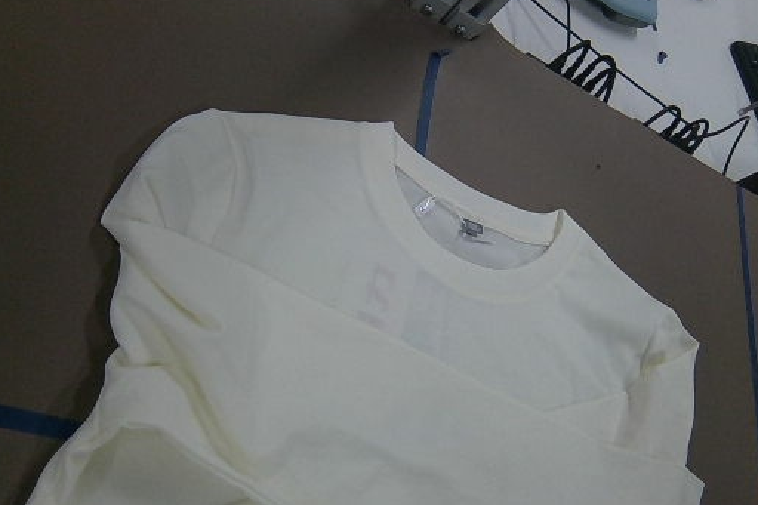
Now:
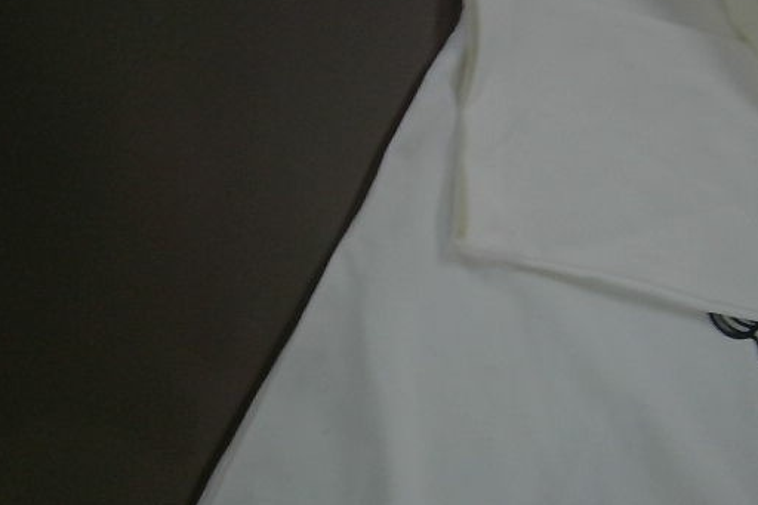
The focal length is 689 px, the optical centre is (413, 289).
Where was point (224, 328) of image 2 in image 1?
out of view
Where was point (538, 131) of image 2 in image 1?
out of view
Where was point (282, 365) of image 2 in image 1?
out of view
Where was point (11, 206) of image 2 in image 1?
out of view
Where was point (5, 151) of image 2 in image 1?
out of view
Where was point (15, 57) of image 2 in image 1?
out of view
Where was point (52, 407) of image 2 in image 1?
out of view
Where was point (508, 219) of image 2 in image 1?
out of view
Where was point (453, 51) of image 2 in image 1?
out of view
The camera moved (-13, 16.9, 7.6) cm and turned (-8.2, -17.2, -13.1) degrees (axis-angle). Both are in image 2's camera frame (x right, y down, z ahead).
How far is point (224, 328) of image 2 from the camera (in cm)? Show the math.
Match in image 1: out of view, so can't triangulate
Depth by eye ~ 23.6 cm
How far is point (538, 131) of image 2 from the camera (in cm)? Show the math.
Match in image 1: out of view, so can't triangulate
Depth by eye ~ 28.0 cm
